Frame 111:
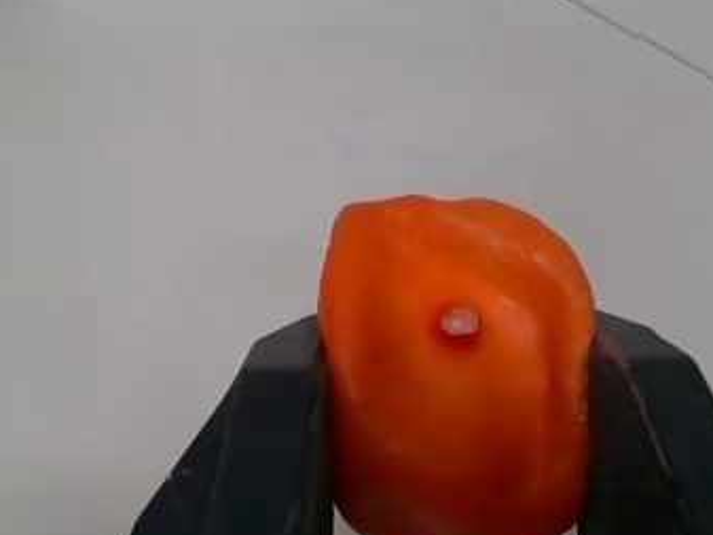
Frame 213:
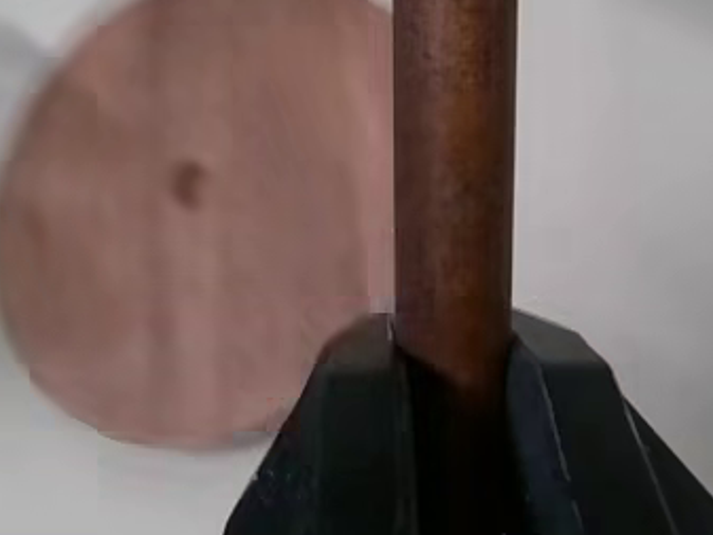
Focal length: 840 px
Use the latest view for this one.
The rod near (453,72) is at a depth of seventy-eight millimetres.
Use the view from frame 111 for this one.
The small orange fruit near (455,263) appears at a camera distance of eighty millimetres.
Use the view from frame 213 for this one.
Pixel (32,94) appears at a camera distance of two hundred seventy-one millimetres.
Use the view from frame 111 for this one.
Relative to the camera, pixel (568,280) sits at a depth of eighty-two millimetres.
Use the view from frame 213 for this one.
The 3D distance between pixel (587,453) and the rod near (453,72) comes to thirty-six millimetres.
